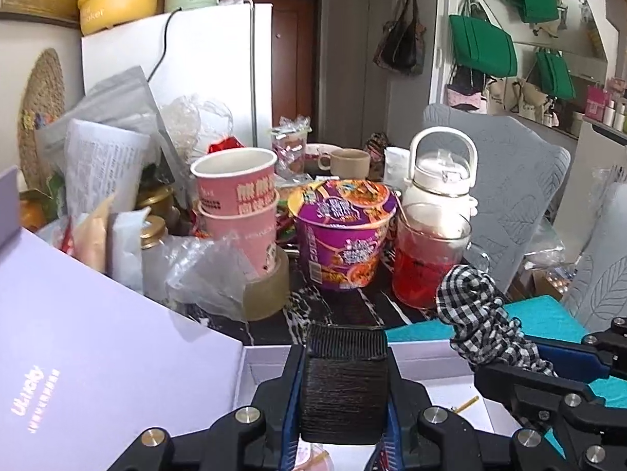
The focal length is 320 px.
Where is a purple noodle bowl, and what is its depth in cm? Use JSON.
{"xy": [345, 239], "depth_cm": 35.0}
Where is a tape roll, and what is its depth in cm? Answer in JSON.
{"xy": [268, 290], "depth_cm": 35.5}
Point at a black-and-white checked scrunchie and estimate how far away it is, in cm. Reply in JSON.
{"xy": [473, 306], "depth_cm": 13.1}
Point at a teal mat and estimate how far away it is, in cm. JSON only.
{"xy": [545, 321], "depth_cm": 33.7}
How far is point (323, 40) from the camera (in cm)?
282.0
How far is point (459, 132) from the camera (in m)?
0.371
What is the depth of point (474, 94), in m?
1.455
